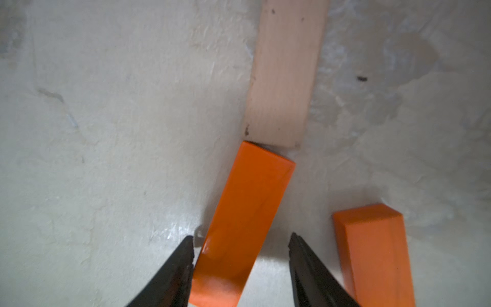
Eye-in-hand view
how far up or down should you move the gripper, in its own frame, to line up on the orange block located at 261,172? 4.2 cm up
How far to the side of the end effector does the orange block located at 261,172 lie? 0.9 cm to the right
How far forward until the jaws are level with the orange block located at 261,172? 0.9 cm
